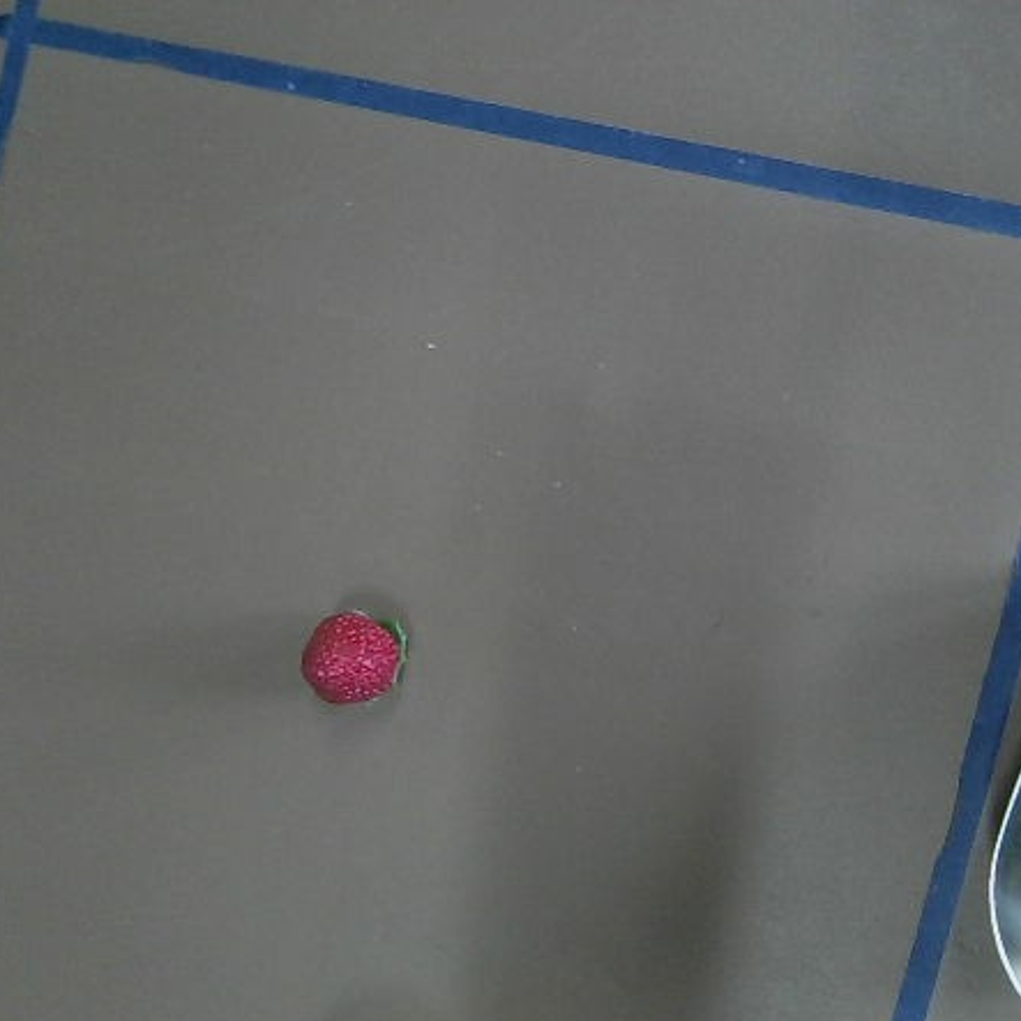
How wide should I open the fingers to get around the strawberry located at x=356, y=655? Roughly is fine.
3 centimetres
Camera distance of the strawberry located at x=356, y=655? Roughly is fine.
35 centimetres
